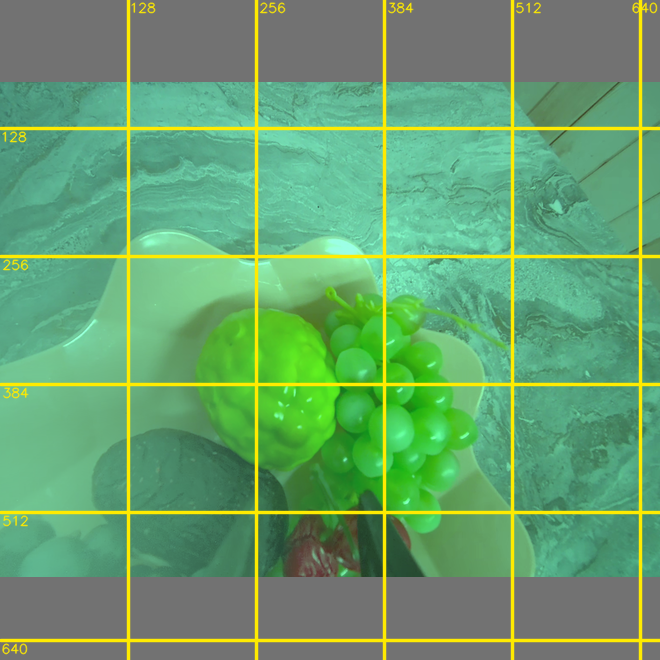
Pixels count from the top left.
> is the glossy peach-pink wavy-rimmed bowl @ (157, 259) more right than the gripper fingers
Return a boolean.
False
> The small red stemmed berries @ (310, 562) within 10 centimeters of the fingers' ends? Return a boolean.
True
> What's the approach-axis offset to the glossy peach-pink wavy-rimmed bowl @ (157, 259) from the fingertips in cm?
7.6 centimeters
